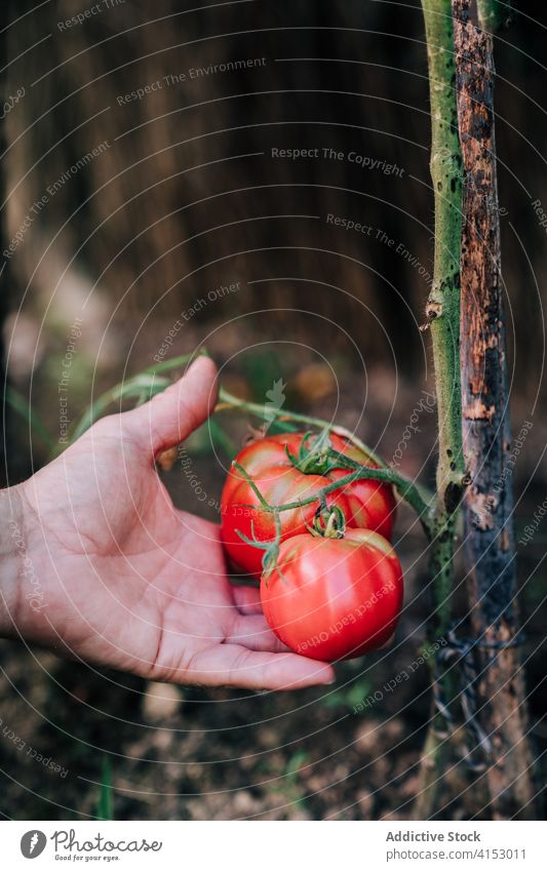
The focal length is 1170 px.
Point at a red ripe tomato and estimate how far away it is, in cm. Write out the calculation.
Position in the image: (288, 490)
Edges: (221, 507), (387, 484)
Size in the image = √((387 - 221)² + (507 - 484)²) = 168 px
Physical size ≈ 7.9 cm
Depth = focal length · physical size / size in the image = 1170 · 7.9 / 168 = 55.0 cm
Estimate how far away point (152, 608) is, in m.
0.589
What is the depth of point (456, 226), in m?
0.498
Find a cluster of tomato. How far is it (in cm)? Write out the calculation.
Position in the image: (314, 544)
Edges: (267, 437), (361, 655)
Size in the image = √((361 - 267)² + (655 - 437)²) = 237 px
Physical size ≈ 10.6 cm
Depth = focal length · physical size / size in the image = 1170 · 10.6 / 237 = 52.3 cm
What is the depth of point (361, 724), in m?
0.741
